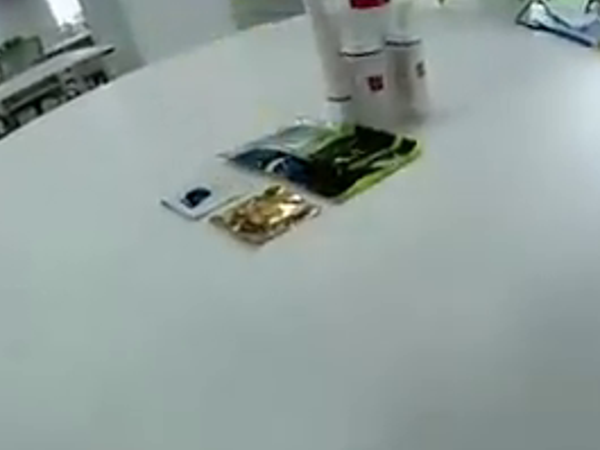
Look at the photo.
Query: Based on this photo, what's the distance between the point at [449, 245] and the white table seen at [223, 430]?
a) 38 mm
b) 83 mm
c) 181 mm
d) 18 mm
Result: c
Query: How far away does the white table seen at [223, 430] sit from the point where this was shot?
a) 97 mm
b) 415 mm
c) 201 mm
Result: c
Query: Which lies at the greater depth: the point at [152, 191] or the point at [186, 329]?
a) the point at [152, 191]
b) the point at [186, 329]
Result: a
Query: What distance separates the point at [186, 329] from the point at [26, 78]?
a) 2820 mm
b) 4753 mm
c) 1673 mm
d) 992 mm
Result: a
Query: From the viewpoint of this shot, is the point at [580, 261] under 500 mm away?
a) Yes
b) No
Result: a
